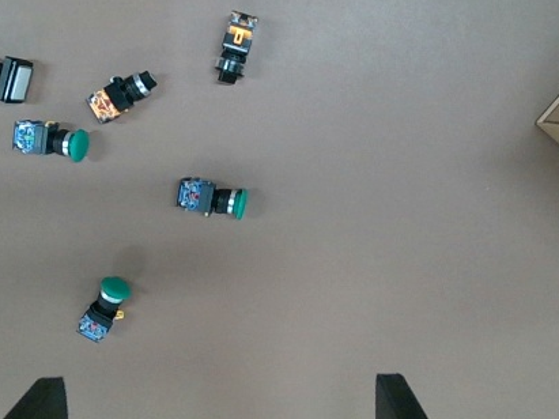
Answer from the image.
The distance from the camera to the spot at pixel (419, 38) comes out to 60 centimeters.
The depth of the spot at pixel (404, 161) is 63 centimeters.
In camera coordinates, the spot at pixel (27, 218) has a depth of 63 centimeters.
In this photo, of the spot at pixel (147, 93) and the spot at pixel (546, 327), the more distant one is the spot at pixel (546, 327).
